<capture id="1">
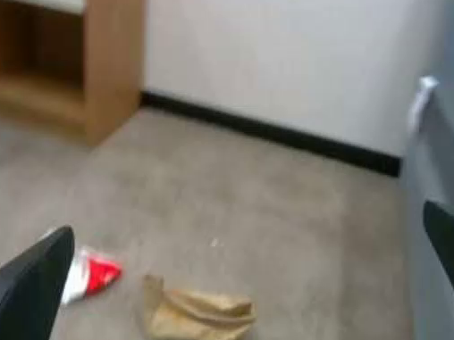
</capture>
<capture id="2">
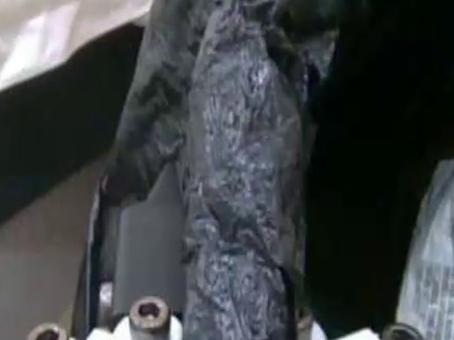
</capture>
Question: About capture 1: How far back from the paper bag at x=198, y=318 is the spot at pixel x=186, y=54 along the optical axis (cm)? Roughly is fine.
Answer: 67 cm

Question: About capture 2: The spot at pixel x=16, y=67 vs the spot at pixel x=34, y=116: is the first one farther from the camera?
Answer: No

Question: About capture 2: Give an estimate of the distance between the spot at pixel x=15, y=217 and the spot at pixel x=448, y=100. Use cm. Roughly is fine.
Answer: 44 cm

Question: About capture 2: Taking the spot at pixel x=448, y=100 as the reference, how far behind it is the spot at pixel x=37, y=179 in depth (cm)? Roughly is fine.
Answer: 32 cm

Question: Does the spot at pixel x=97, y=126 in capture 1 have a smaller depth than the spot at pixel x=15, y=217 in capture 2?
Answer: No

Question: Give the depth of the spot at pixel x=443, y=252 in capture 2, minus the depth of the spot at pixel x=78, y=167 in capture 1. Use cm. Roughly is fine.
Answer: -87 cm

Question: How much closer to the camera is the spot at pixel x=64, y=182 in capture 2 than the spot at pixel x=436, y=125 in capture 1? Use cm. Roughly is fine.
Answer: 16 cm

